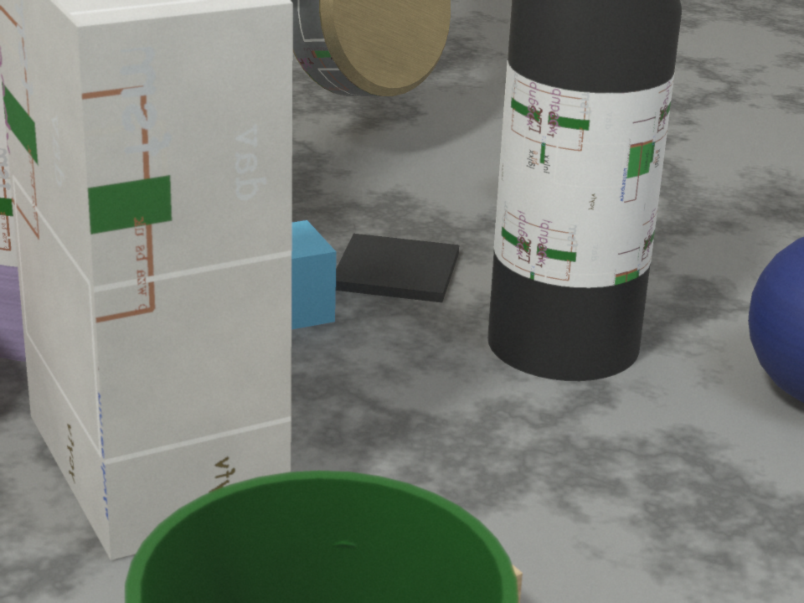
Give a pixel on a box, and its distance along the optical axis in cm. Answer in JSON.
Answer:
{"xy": [152, 244], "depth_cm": 43.3}

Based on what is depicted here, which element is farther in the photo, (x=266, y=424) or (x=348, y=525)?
(x=266, y=424)

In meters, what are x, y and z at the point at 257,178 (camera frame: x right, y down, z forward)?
(-0.041, -0.035, 0.440)

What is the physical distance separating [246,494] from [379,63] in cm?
42.9

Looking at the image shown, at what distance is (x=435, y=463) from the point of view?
530 mm

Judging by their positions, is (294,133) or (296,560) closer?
(296,560)

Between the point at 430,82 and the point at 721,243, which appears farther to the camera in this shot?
the point at 430,82

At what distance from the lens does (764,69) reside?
91.5cm

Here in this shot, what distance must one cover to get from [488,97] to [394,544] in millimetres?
547

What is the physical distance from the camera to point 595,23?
0.519 meters

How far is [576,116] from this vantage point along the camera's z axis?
53.4 cm

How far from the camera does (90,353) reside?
0.449m

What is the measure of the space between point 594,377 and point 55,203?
0.226m

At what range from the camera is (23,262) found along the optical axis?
0.509m

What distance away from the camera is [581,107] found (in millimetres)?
533

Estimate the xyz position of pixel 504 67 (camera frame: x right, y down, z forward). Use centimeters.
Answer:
(6.0, -13.7, 90.2)

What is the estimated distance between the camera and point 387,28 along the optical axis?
0.730 meters

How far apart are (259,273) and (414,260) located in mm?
211
